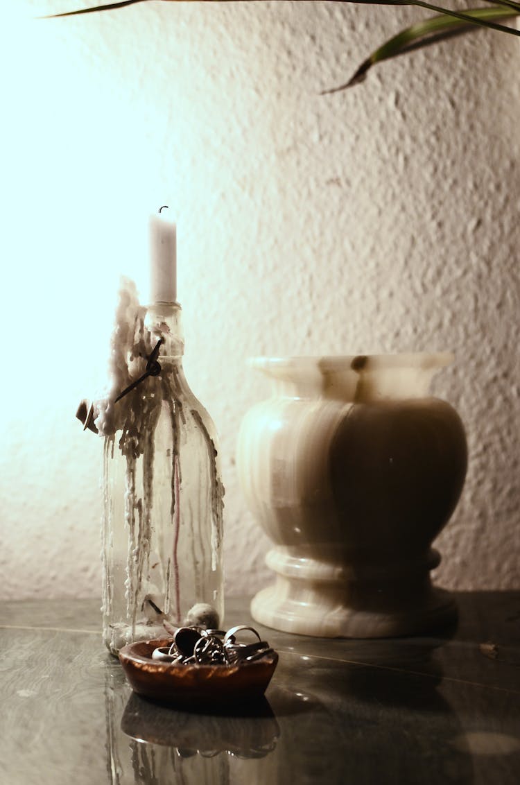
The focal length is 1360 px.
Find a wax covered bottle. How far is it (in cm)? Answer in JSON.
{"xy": [157, 482], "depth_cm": 94.3}
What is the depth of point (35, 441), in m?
1.204
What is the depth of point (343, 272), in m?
1.199
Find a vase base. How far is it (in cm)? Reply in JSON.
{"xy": [351, 618], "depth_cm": 100.7}
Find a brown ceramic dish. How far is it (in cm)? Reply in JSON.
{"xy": [195, 677], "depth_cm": 83.7}
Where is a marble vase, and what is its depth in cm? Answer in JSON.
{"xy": [352, 492], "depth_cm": 98.7}
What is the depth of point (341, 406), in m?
1.001
